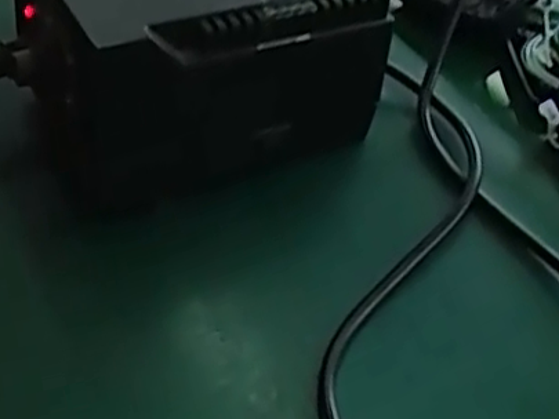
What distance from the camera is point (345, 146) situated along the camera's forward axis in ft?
1.32

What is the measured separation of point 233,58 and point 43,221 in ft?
0.51

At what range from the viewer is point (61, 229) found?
42.5cm

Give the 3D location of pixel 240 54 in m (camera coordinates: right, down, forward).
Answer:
(-0.015, -0.061, 0.326)

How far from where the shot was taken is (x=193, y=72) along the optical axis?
0.32 meters

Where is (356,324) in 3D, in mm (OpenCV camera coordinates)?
(28, 44, 330)

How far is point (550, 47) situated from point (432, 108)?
8.6cm

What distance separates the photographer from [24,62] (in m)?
0.35

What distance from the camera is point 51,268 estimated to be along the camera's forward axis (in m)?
0.43

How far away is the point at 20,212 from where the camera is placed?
1.369 feet

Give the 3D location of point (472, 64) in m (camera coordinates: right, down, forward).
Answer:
(0.107, -0.082, 0.488)

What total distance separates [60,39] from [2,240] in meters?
0.14

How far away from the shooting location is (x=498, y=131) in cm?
43.6

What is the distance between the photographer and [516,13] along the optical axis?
470 mm

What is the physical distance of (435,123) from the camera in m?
0.42
